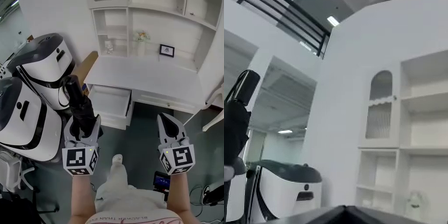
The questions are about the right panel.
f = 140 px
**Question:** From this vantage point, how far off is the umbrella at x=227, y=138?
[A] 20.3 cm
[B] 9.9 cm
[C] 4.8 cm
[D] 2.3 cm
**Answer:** A

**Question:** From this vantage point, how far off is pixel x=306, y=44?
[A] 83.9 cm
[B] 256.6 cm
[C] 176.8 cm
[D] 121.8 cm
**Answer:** B

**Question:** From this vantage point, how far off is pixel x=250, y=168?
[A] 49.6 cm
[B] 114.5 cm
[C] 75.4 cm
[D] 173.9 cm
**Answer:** B

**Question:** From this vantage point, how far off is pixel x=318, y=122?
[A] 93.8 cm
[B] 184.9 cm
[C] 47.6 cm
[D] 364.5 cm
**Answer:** B

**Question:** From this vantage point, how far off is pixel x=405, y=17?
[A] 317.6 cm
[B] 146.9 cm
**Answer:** B

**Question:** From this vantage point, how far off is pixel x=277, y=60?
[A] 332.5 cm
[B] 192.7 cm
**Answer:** B

